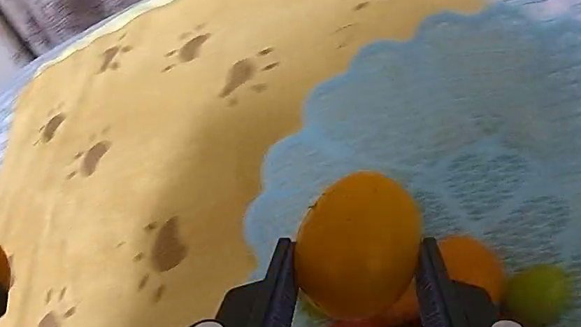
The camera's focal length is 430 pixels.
Query: How wide do my fingers need to spread to hold the smooth oval orange fruit at 359,236?
Result: Around 0.033 m.
Query: Which is farther from the spot the photo was taken from, the smooth oval orange fruit at 359,236 or the light blue lattice basket?
Result: The light blue lattice basket.
Query: How far is the light blue lattice basket at 526,138 away from the smooth oval orange fruit at 359,236?
Result: Around 0.148 m.
